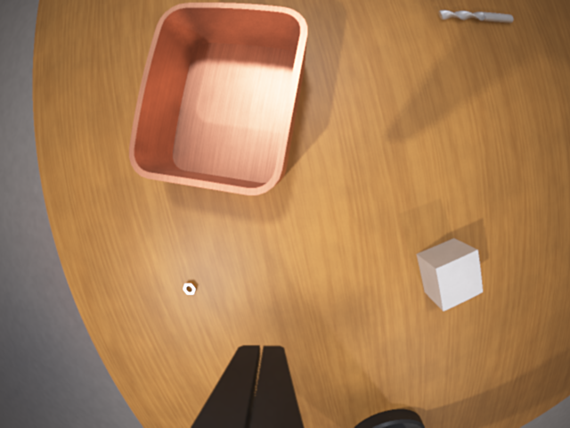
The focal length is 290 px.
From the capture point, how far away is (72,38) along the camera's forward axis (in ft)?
0.665

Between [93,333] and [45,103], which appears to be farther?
[93,333]

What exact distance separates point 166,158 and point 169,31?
0.093 metres

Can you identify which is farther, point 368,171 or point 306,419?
point 306,419

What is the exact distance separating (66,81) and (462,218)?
1.293 feet

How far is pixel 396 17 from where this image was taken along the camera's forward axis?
191 mm

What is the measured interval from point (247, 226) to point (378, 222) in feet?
0.339

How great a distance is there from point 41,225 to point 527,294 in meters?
1.717

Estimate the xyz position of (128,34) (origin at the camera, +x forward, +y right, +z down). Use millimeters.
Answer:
(202, -144, -162)

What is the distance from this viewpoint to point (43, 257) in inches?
44.14

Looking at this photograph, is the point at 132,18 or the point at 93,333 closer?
the point at 132,18

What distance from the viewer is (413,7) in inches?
7.42

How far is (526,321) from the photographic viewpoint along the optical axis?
229 mm

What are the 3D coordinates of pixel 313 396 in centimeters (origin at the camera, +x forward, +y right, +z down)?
(24.9, 2.7, 18.2)

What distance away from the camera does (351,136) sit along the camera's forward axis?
0.210 metres

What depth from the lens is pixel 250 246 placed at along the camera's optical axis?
22.7 centimetres

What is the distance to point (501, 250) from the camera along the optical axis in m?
0.218
